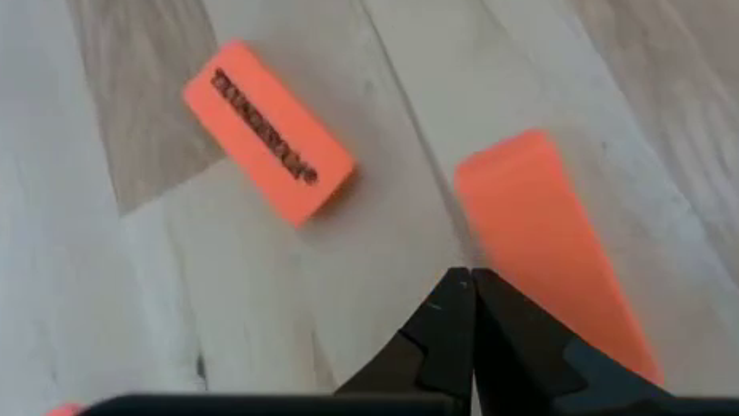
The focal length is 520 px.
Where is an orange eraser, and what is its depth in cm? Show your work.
Position in the image: (279, 142)
Edges: (235, 161), (298, 102)
Span in pixels = √((298 − 235)² + (161 − 102)²) = 86 px
Real span ≈ 2.1 cm
Distance = focal length × real span ÷ span in pixels = 520 × 2.1 ÷ 86 = 12.7 cm
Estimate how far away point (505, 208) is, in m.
0.115
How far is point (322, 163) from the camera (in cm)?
11.9
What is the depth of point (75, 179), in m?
0.155
